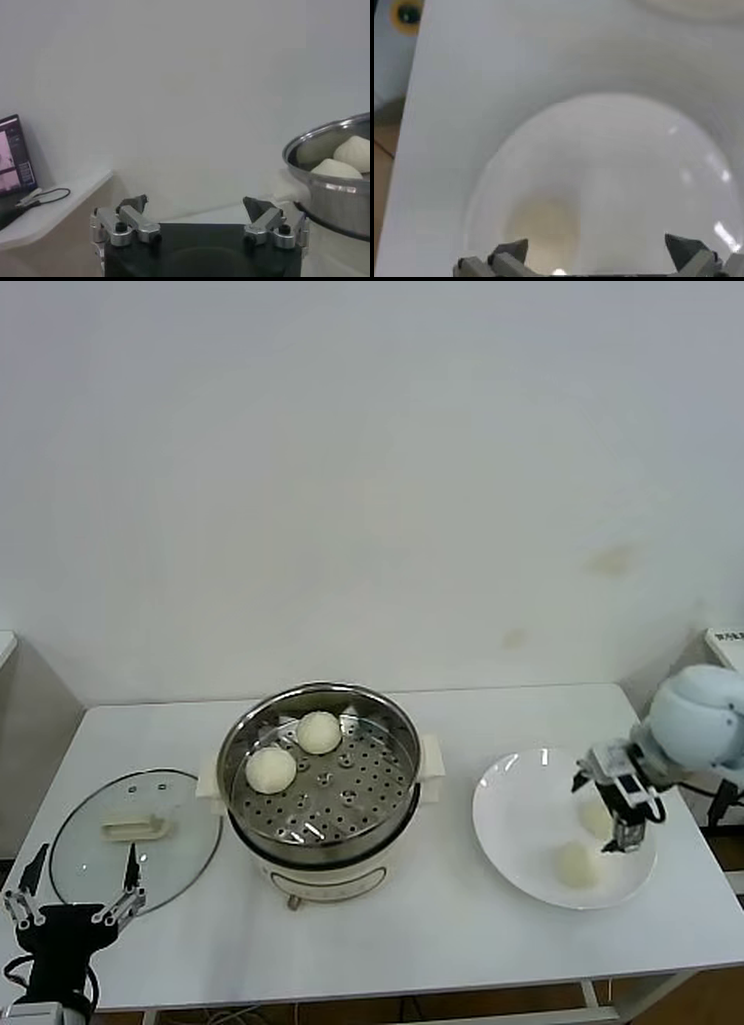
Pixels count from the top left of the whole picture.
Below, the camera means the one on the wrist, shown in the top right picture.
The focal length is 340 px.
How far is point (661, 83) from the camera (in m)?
0.396
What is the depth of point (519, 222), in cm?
36.4
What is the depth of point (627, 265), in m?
0.392
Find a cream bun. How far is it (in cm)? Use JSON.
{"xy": [543, 228], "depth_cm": 37.1}
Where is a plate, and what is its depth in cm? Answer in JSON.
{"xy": [664, 155], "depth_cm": 39.0}
